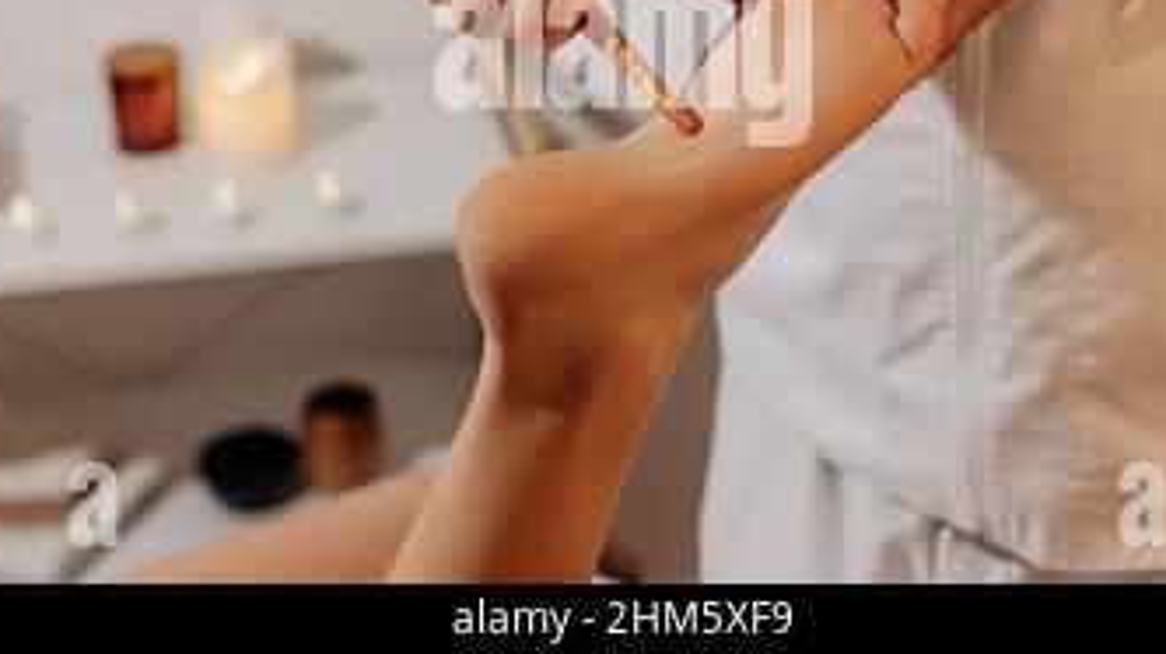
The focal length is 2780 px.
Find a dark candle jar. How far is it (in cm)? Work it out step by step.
Pixel: (145, 96)
Opposite edges: (141, 47), (148, 152)
Size in the image = sqrt((148 - 141)^2 + (152 - 47)^2) = 105 px
Real size: about 8.5 cm
Distance = focal length * real size / size in the image = 2780 * 8.5 / 105 = 225.0 cm
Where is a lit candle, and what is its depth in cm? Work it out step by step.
Pixel: (246, 99)
Opposite edges: (243, 162), (257, 33)
Size in the image = sqrt((257 - 243)^2 + (162 - 33)^2) = 130 px
Real size: about 10.5 cm
Distance = focal length * real size / size in the image = 2780 * 10.5 / 130 = 224.5 cm
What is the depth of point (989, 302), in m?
1.74
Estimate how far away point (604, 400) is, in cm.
140.1
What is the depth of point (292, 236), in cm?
215.7
